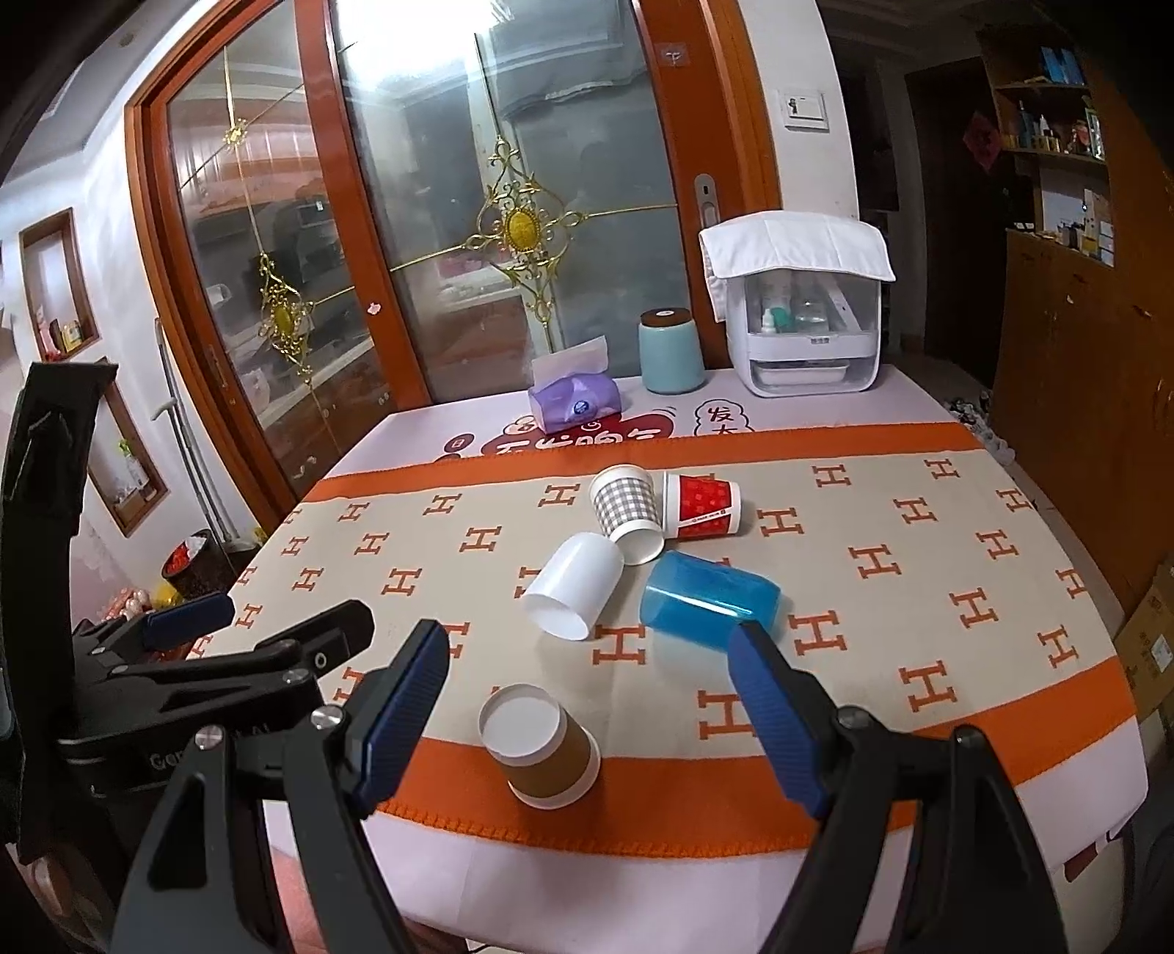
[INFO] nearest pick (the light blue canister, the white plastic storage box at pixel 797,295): the white plastic storage box
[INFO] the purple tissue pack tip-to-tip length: 14.2 cm
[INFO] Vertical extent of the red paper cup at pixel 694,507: 6.6 cm
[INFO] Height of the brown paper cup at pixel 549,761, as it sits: 8.2 cm
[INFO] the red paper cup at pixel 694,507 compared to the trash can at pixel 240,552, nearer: the red paper cup
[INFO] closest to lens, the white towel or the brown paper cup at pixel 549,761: the brown paper cup
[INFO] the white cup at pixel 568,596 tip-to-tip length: 10.3 cm
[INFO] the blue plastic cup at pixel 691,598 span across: 6.7 cm
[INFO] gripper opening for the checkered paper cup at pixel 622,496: 5.7 cm
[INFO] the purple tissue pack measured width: 8.2 cm
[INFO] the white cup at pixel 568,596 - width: 6.3 cm
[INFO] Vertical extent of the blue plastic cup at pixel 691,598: 6.1 cm
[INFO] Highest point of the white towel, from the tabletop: 28.9 cm
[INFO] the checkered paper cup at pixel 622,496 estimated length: 10.4 cm
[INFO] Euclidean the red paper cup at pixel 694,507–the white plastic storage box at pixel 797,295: 43.2 cm
